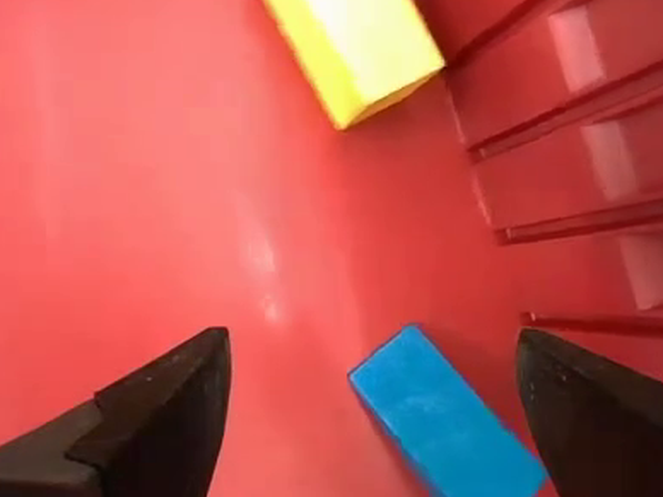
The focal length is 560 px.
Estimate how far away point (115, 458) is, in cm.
6.1
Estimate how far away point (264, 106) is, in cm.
18.6
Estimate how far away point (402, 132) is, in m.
0.200
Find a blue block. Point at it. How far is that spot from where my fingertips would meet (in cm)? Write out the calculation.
Where the fingertips would meet: pixel (375, 352), depth ≈ 11.0 cm
Blue block: pixel (484, 475), depth ≈ 17.3 cm
Ahead = object depth − fingertip depth = 17.3 − 11.0 = 6.3 cm
Right of the fingertips ≈ 4.0 cm
Down from the fingertips ≈ 5.0 cm
Straight-line distance = √(ahead² + right² + down²) = √(6.3² + 4.0² + 5.0²) = 9.0 cm
